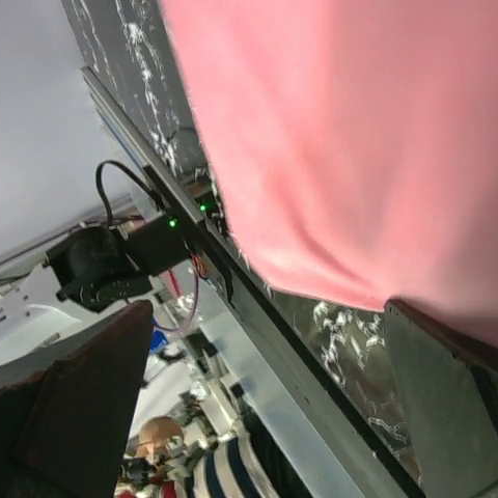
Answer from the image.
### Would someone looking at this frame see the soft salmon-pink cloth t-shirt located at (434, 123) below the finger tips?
No.

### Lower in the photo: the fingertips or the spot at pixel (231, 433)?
The spot at pixel (231, 433).

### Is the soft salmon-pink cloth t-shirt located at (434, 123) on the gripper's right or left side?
Right.

